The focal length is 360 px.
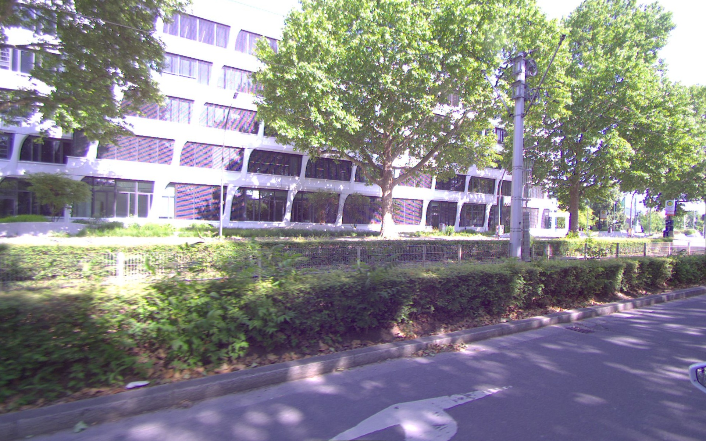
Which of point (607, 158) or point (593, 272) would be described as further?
point (607, 158)

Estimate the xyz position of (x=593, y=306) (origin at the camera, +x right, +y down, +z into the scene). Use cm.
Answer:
(442, 149, 674)

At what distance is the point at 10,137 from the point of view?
30.0 metres

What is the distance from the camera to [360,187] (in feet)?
131

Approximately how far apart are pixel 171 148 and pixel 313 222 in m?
13.5

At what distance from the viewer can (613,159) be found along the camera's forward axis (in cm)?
3214

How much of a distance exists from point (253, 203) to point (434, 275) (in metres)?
31.4

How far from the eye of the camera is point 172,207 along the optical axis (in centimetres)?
3097

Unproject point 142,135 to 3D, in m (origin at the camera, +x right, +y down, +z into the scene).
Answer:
(-17.59, -6.92, 29.87)

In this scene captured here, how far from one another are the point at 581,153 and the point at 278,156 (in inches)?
1129

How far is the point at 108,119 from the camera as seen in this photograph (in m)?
19.9

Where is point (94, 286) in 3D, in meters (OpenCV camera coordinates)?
(-5.56, 1.29, 7.71)

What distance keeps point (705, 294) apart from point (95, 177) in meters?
35.1

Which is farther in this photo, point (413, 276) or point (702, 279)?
point (702, 279)

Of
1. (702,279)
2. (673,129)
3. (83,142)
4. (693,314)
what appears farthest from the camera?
(673,129)

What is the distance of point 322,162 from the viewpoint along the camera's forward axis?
38.1 m

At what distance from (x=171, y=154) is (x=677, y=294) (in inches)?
1296

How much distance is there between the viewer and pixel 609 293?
7959 millimetres

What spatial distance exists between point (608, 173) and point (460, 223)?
55.7 feet

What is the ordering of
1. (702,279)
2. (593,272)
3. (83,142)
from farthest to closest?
(83,142) > (702,279) > (593,272)

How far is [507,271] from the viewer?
610cm

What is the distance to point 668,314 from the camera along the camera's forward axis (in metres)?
6.53

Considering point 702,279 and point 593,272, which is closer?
point 593,272
